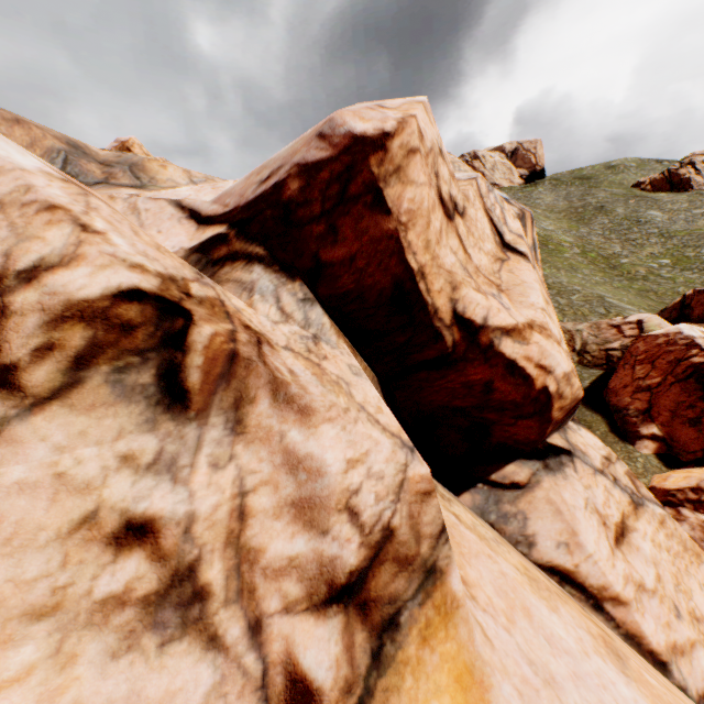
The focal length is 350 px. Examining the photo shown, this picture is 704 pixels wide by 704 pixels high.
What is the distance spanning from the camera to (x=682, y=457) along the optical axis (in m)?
14.6

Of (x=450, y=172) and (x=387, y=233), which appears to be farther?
(x=450, y=172)

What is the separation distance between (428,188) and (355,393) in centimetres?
426

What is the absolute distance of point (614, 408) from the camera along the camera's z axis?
57.9 ft

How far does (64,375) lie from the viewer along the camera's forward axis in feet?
11.4

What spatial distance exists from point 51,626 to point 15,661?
0.28 m

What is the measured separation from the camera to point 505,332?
7594mm

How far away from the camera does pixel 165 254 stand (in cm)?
493

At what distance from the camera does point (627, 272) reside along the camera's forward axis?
122 feet

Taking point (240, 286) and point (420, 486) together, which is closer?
point (420, 486)

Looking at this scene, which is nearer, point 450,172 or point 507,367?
point 507,367

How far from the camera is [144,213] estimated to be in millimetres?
6809

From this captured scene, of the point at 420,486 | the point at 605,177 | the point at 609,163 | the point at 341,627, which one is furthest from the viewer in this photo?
the point at 609,163

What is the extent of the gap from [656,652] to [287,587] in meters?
8.30

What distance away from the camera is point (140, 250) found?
4.47m

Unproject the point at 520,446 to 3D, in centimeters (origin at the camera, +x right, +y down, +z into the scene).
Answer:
(419, 233, 873)

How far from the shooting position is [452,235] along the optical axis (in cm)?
806

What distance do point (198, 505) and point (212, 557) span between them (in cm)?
56

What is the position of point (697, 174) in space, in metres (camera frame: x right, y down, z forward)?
(56.08, -28.80, 57.06)

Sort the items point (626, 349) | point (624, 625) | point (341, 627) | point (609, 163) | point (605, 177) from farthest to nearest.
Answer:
point (609, 163), point (605, 177), point (626, 349), point (624, 625), point (341, 627)

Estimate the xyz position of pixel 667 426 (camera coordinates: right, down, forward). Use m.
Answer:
(13.81, 3.25, 15.43)

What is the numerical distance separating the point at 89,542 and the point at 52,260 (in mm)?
2920

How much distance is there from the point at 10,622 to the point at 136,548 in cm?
95
